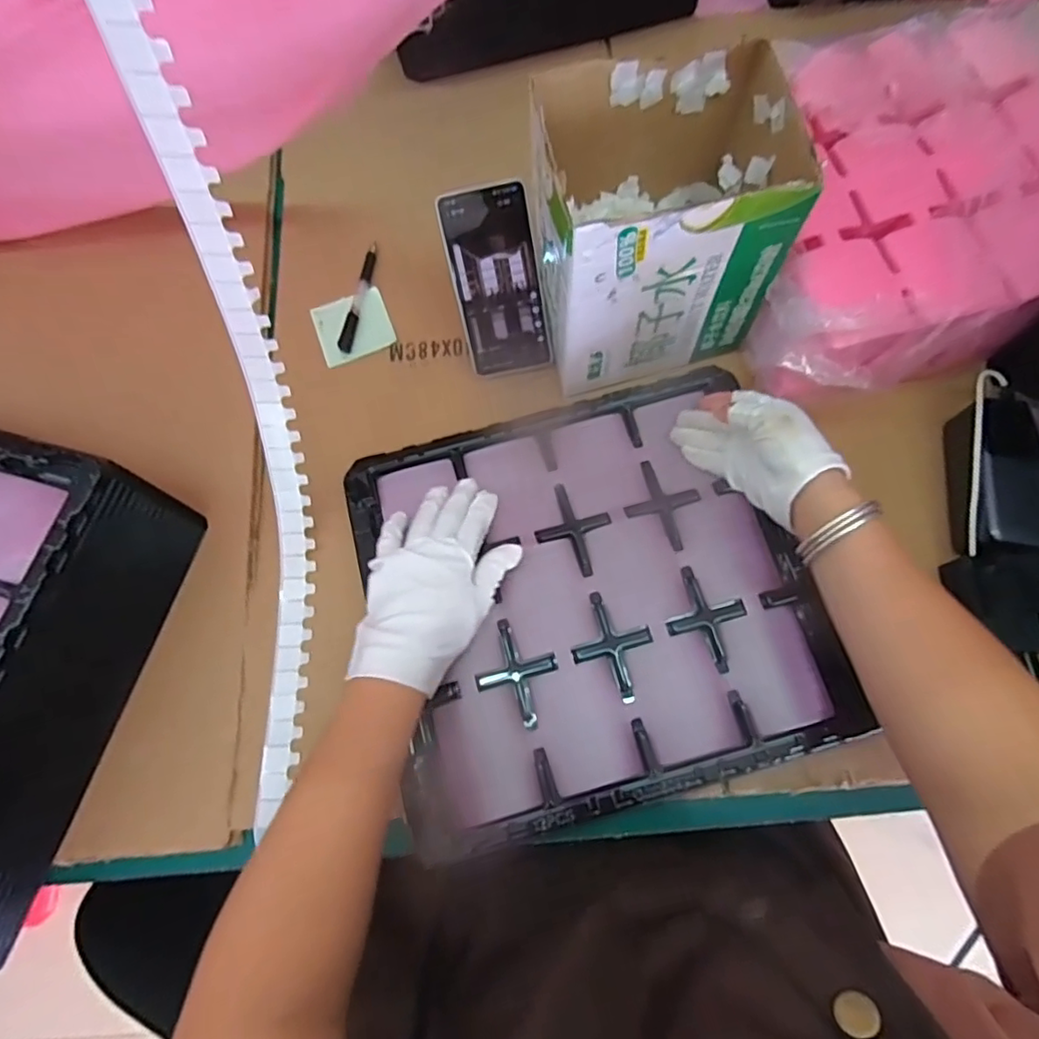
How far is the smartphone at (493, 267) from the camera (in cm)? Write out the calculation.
Edges: (479, 187), (515, 371)
True size parallel to the image plane ≈ 17.1 cm
Apparent size = √((515 - 479)² + (371 - 187)²) = 187 px
Focal length ≈ 600 px
Distance = focal length · true size / apparent size = 600 · 17.1 / 187 = 54.9 cm
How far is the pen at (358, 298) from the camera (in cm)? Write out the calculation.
Edges: (375, 244), (342, 353)
True size parallel to the image plane ≈ 12.0 cm
Apparent size = √((375 - 342)² + (353 - 244)²) = 114 px
Distance = focal length · true size / apparent size = 600 · 12.0 / 114 = 63.2 cm
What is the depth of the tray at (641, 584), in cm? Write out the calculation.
Edges: (406, 815), (862, 695)
True size parallel to the image plane ≈ 39.9 cm
Apparent size = √((862 - 406)² + (815 - 695)²) = 472 px
Distance = focal length · true size / apparent size = 600 · 39.9 / 472 = 50.7 cm
